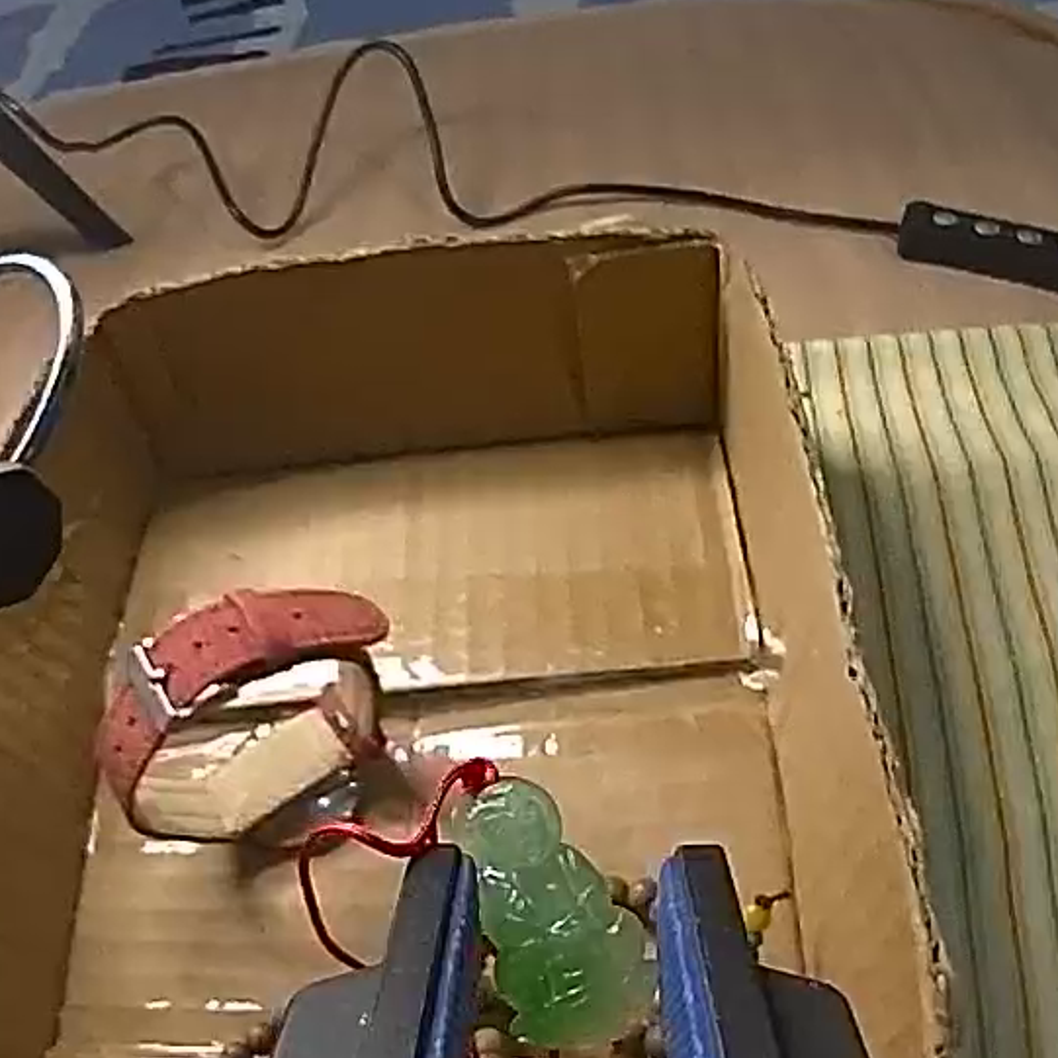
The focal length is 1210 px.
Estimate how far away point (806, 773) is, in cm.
22.6
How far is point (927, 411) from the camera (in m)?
0.310
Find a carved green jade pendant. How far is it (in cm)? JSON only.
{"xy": [554, 916], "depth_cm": 12.2}
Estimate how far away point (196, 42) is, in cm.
56.2
